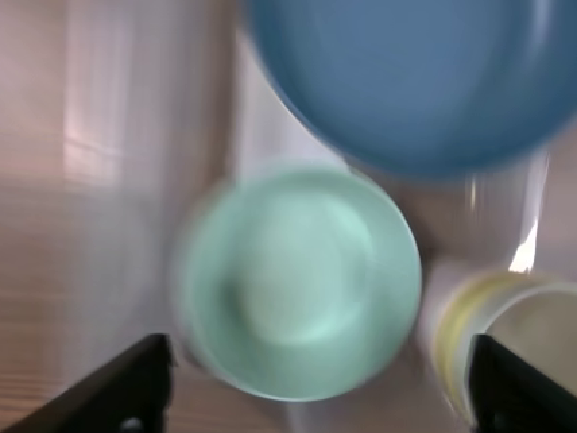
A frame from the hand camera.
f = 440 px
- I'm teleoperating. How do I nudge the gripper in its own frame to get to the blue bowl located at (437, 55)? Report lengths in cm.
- right 7.2 cm, up 3.3 cm, forward 21.8 cm
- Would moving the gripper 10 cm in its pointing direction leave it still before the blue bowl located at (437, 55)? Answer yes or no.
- yes
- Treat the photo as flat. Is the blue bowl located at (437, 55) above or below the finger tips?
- above
